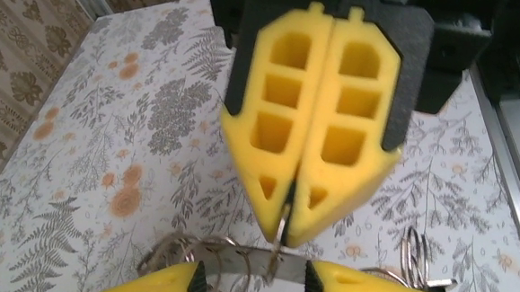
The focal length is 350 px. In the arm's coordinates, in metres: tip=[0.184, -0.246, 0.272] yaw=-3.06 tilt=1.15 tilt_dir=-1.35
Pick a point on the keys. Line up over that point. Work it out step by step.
Keys: pixel (280, 235)
Where the gripper would land: below the picture
Offset right in the picture ≈ 0.008 m
Offset up in the picture ≈ 0.008 m
Picture right, in the arm's axes = (cos(yaw), sin(yaw)) = (cos(-3.06), sin(-3.06)) = (-0.997, -0.082)
Picture up, in the arm's axes = (-sin(yaw), cos(yaw)) = (0.082, -0.997)
Move = offset right · picture right + offset up · picture up = 0.008 · (-0.997, -0.082) + 0.008 · (0.082, -0.997) = (-0.007, -0.009) m
Goal = tip + move = (0.184, -0.246) + (-0.007, -0.009) = (0.177, -0.255) m
Distance to move = √((-0.007)² + (-0.009)²) = 0.011 m
Lined up before the move (within 0.02 m)? 0.011 < 0.02, so yes
